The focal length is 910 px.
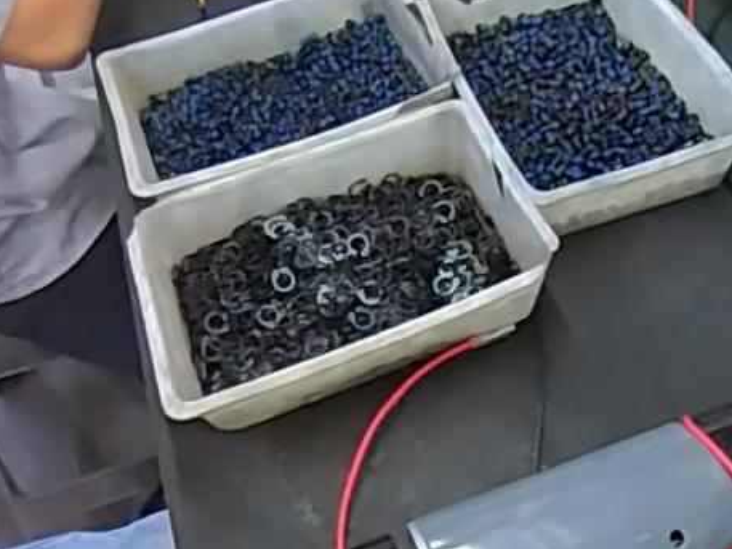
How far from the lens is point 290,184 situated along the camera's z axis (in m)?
0.52

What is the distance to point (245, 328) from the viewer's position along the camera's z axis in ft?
1.61

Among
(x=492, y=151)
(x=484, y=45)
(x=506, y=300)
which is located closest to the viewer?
(x=506, y=300)

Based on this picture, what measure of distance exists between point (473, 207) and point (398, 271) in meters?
0.07

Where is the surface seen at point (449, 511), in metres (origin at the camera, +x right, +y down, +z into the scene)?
(0.034, 0.096, 0.370)

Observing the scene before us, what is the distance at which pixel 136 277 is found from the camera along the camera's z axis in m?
0.47

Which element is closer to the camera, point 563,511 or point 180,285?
point 563,511

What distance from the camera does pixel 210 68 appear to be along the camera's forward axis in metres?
0.63

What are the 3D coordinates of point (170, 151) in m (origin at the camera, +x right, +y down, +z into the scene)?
(-0.126, -0.079, 0.584)

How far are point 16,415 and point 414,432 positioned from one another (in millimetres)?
1158

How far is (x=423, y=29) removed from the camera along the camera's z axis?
1.939ft

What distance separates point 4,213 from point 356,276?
414 millimetres

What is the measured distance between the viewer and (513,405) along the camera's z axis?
0.46 m

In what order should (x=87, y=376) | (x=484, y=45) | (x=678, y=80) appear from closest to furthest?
(x=678, y=80)
(x=484, y=45)
(x=87, y=376)

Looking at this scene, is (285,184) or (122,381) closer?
(285,184)

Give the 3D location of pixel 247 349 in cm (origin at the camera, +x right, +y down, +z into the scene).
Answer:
(-6.3, 4.0, 48.7)

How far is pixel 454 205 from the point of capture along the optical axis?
519 millimetres

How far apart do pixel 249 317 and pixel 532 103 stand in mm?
230

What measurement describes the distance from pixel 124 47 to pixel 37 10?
6.7cm

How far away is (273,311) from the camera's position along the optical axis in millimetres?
493

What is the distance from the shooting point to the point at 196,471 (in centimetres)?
45.5

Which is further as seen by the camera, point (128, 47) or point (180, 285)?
point (128, 47)

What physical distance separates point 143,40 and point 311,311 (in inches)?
9.51
